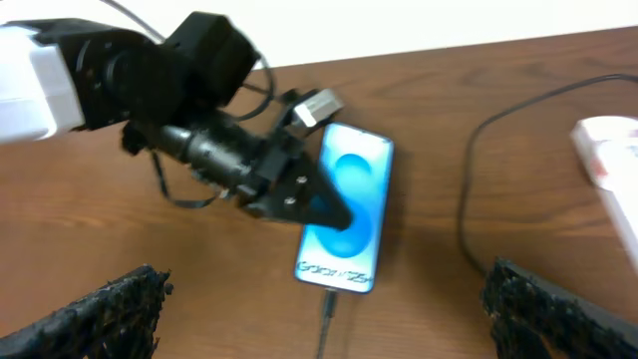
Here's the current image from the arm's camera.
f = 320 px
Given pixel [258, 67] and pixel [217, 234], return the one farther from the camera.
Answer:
pixel [258, 67]
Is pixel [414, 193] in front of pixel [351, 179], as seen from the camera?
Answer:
nope
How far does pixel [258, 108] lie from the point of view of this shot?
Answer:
~557 mm
